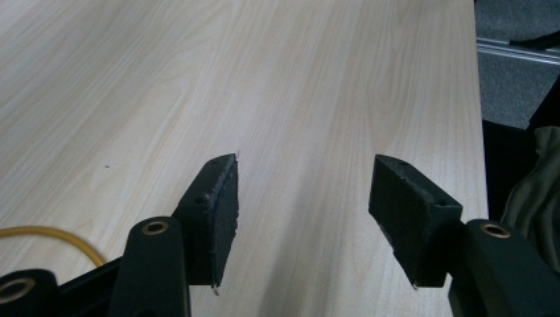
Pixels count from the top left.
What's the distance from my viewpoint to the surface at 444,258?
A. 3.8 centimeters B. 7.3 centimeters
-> B.
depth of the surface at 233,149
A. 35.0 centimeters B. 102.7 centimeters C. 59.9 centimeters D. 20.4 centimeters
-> D.
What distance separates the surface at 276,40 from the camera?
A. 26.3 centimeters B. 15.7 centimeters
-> A.
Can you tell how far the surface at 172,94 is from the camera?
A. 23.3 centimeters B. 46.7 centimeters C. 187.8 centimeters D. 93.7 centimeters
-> A.
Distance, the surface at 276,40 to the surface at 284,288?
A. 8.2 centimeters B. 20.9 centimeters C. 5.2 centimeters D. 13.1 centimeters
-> B.
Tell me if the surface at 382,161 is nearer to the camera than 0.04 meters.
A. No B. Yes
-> A.
